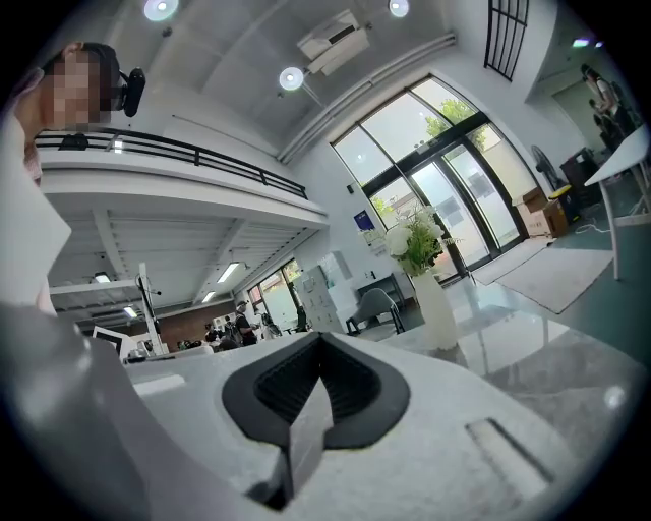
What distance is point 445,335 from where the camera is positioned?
11.39 inches

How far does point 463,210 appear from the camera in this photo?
2311 millimetres

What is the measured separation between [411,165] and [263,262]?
4.803m

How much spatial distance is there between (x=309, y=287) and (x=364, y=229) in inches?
69.93

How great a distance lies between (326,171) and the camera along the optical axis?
361.4 cm

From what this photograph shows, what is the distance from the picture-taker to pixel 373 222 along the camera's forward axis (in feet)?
9.986

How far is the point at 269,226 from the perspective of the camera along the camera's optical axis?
3.092m

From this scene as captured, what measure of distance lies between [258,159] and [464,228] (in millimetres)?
4757

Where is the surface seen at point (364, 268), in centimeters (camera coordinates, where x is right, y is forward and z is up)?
(88.4, 319.2, -19.2)

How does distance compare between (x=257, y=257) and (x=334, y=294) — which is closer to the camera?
(x=334, y=294)

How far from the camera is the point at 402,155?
2.804m

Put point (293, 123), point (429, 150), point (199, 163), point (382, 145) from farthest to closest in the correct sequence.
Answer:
point (293, 123) → point (382, 145) → point (429, 150) → point (199, 163)

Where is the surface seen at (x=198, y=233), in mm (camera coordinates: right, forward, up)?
(-2156, 2236, 445)

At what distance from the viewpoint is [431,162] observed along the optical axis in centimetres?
251.3

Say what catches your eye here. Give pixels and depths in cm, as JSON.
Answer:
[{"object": "vase", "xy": [434, 304], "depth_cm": 30.6}]

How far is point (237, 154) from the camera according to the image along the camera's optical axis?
269.5 cm

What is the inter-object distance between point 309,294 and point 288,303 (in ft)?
5.302

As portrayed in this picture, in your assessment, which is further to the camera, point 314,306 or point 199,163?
point 314,306
